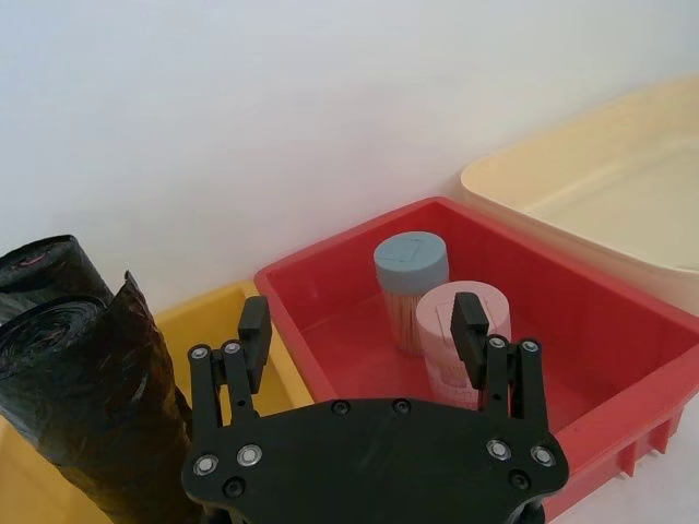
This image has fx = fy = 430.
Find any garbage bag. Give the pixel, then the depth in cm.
[93, 405], 15.9 cm
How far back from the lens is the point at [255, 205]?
34.8 cm
